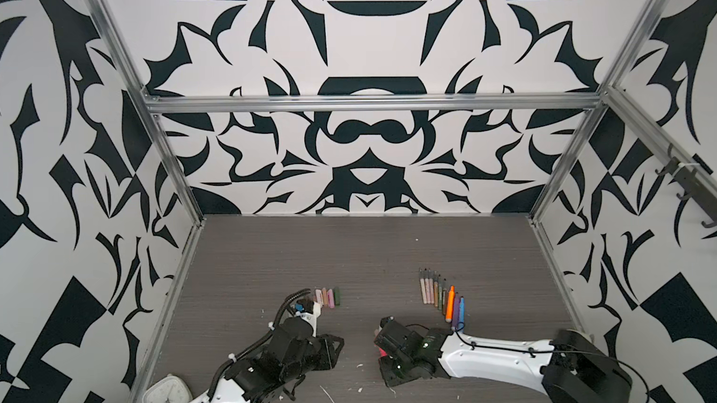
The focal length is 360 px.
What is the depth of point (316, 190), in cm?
119.8
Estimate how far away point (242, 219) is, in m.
1.27
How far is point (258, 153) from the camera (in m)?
1.09
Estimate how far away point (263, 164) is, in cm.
112.3
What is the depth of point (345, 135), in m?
1.04
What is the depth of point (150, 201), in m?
1.01
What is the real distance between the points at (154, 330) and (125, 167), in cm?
44.7
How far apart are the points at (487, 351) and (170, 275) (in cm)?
96.3
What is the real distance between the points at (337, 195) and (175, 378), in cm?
71.8
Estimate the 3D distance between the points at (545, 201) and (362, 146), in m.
0.65
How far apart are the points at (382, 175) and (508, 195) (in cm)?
44.4
